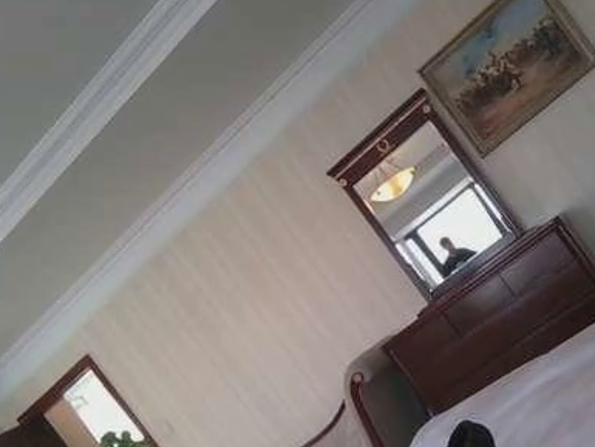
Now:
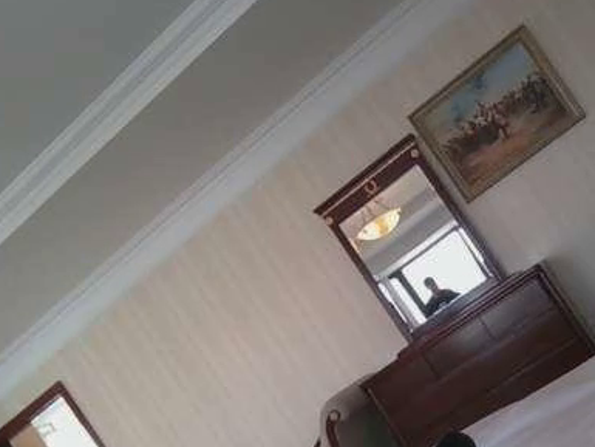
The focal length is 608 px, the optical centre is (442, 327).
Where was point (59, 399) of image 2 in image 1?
[88, 373]
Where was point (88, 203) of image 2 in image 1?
[102, 175]
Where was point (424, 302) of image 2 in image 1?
[441, 262]
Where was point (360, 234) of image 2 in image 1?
[374, 195]
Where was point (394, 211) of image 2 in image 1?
[407, 170]
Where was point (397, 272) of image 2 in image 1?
[413, 233]
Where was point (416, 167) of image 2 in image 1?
[428, 123]
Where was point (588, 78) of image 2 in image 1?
out of view
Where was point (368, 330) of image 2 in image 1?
[387, 291]
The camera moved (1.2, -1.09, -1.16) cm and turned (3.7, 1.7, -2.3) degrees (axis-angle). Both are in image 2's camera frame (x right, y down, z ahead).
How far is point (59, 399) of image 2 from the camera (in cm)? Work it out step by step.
Same point in image 1: (88, 373)
Lens distortion: small
With the camera's turn undone = (88, 373) rotated by (-3.7, -1.7, 2.3) degrees = (59, 399)
Parallax in x = 59 - 59 = 0 px, too small to triangulate
Depth: about 428.9 cm
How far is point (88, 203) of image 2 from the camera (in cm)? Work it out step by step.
Same point in image 1: (102, 175)
Lens distortion: small
With the camera's turn undone = (102, 175) rotated by (-3.7, -1.7, 2.3) degrees = (89, 200)
Parallax in y = 200 - 203 = -3 px, too small to triangulate
Depth: about 317.2 cm
